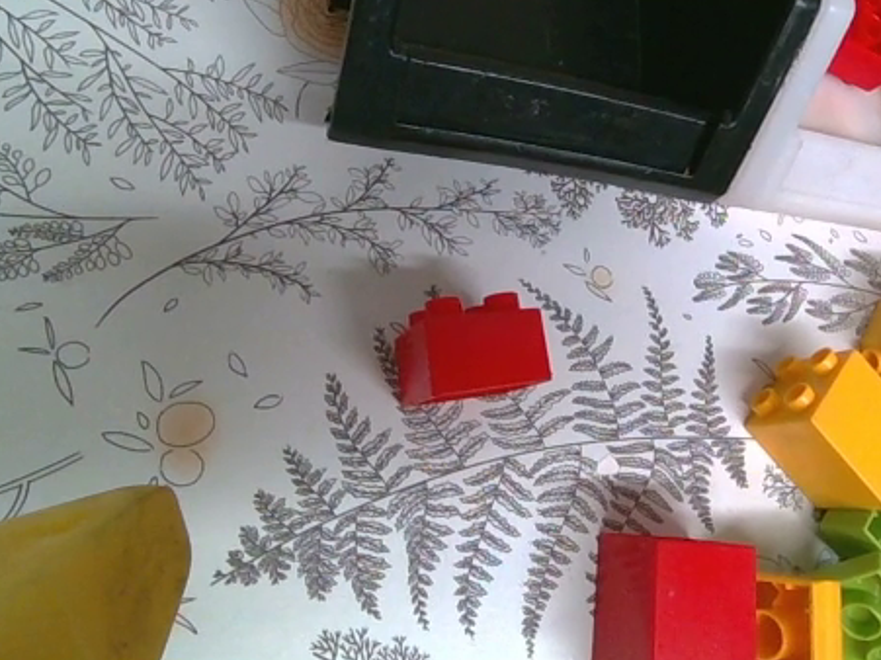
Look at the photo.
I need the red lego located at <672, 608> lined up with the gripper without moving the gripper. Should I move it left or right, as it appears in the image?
left
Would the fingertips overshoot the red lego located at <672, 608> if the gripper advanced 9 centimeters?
yes
